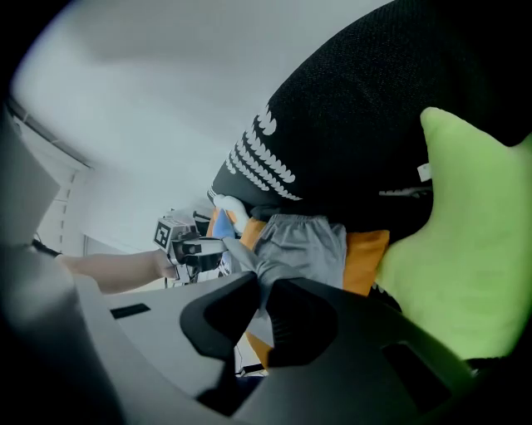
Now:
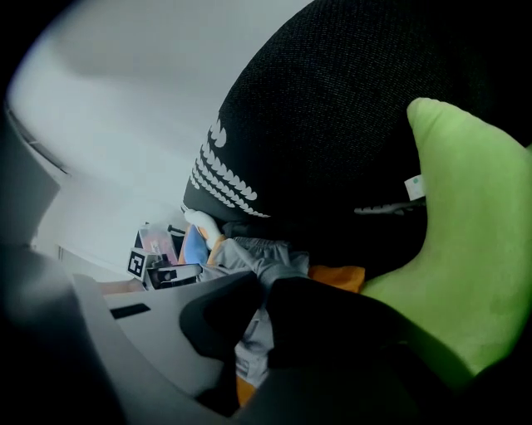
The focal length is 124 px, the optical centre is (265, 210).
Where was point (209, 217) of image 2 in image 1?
[239, 202]
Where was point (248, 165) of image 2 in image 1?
[293, 151]
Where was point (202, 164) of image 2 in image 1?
[244, 150]
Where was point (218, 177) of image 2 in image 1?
[259, 161]
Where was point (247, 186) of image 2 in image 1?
[287, 169]
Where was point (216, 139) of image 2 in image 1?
[265, 127]
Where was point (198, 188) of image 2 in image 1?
[234, 173]
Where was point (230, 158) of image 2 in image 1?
[276, 145]
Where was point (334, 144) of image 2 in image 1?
[367, 138]
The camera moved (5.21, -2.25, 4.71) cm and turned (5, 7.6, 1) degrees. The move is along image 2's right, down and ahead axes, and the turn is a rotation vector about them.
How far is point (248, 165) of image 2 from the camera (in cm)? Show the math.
Same point in image 1: (293, 151)
Lens distortion: small
Without the rotation = (293, 151) rotated by (-5, -7.6, -1) degrees = (275, 164)
Parallax in x = 275 - 248 = 27 px
Pixels from centre = 275 - 265 = 10 px
Depth = (focal length * move right - pixels from centre * move ahead) / parallax = (124 * 5.21 - 10 * 4.71) / 27 = (646.04 - 47.1) / 27 = 598.94 / 27 = 22.2 cm
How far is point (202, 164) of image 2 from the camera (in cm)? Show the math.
Same point in image 1: (244, 150)
Lens distortion: too large to triangulate
Depth ≈ 28.2 cm
